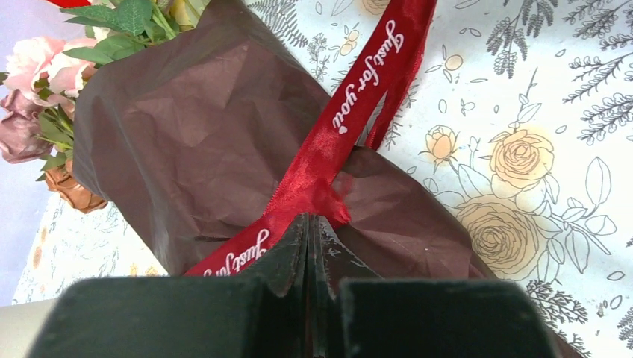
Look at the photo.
(1) If you stretched a string from the dark red wrapping paper near x=193, y=126 straight to the red ribbon near x=358, y=90, how long would it be in inches? Answer in a sentence.
Solution: The distance is about 4.2in.
(2) is the dark red wrapping paper near x=193, y=126 closer than 4.5in to the camera
Solution: No
(3) Can you tell how far the red ribbon near x=358, y=90 is from the camera in inches? Tell me briefly.
Solution: Roughly 6.6in.
(4) ok so the point at x=413, y=50 and the point at x=123, y=268, which one is further away from the camera in this shot
Answer in a sentence.
Solution: It's the point at x=123, y=268.
(5) Depth to the point at x=589, y=327, please. Measure in inches. Answer in a sentence.
Solution: That's 5.2in.
(6) How far back from the lens is the point at x=33, y=42 in inches? Tell me briefly.
Solution: Close to 11.6in.
(7) Can you measure the point at x=88, y=71 to the point at x=33, y=42 in inches? Tell me briefly.
Solution: Roughly 2.3in in a straight line.
